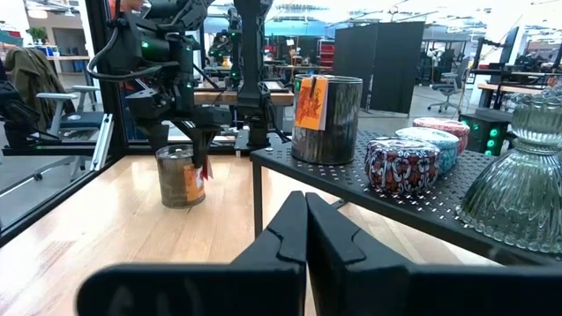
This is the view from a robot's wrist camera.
Can you see whether point (348, 165) or point (386, 92) is farther from the camera? Point (386, 92)
So how far away from us is point (437, 92) in this picture, in inches? About 154.4 inches
Where along the depth axis is point (476, 229), counting from the camera, in inches? About 8.5 inches
Depth comparison between point (443, 222) and point (447, 38): which is farther? Point (447, 38)
Estimate depth: point (511, 194). [inches] About 8.3 inches
